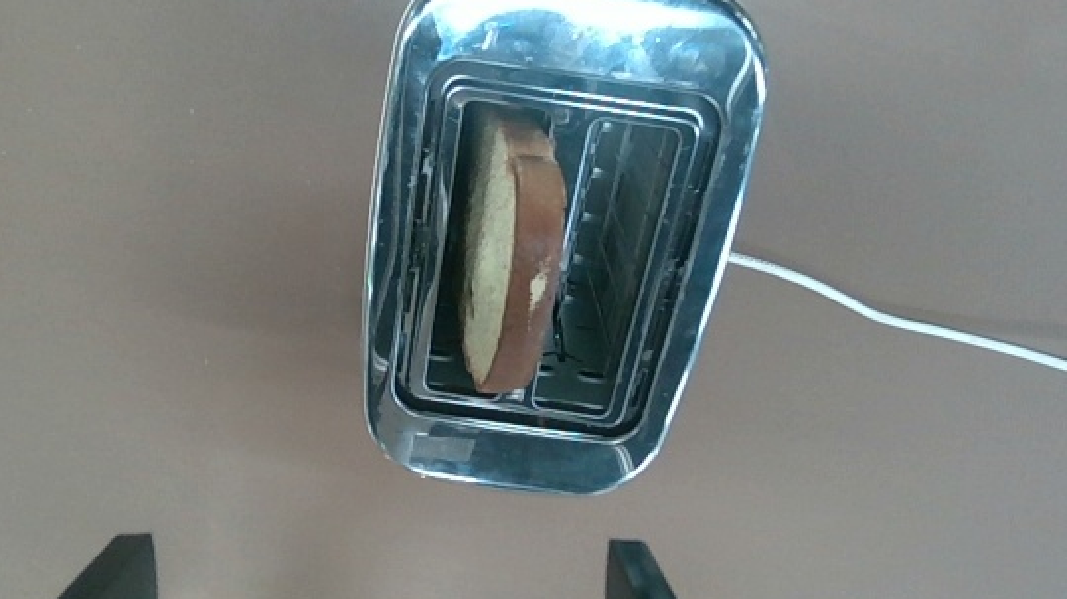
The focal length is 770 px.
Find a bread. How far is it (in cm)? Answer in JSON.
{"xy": [516, 194], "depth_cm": 28.1}
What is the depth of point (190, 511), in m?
0.644
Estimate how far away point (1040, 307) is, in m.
0.518
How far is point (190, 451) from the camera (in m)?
0.619
